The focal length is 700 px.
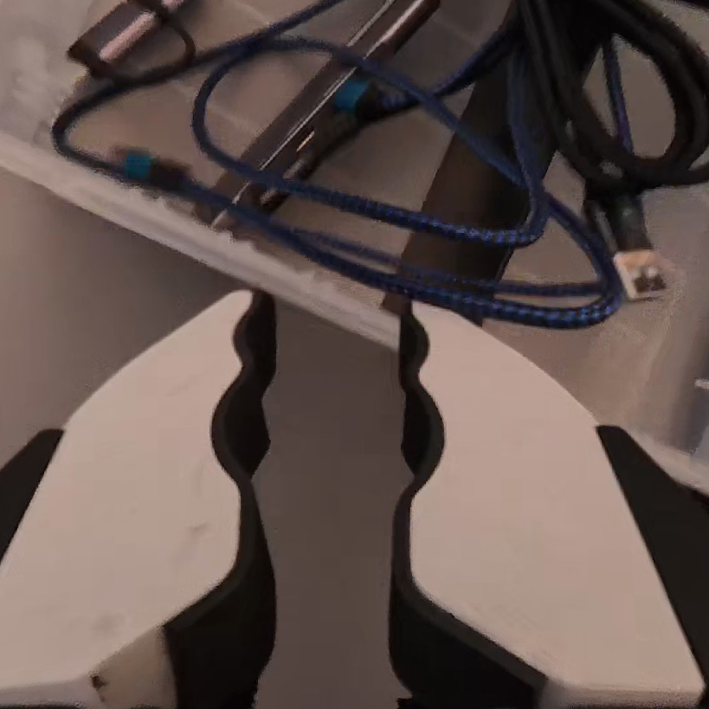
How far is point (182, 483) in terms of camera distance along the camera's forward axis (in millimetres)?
85

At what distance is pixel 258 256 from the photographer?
0.488ft

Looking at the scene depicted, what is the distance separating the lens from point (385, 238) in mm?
262

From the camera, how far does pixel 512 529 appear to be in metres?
0.08

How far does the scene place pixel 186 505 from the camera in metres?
0.08
